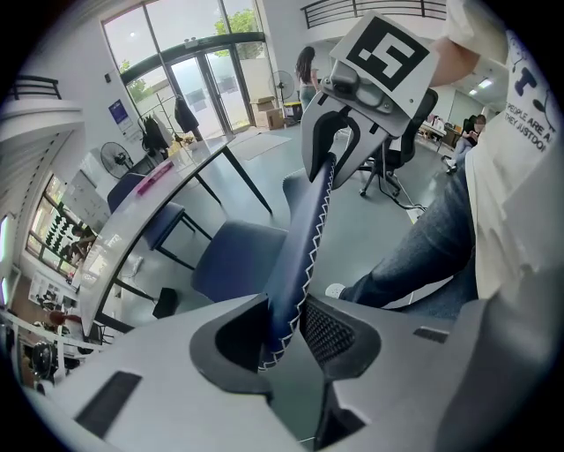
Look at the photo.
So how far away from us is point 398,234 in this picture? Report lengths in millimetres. approx. 946 mm
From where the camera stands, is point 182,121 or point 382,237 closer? point 382,237
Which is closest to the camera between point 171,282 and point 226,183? point 171,282
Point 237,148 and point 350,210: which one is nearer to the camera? point 350,210
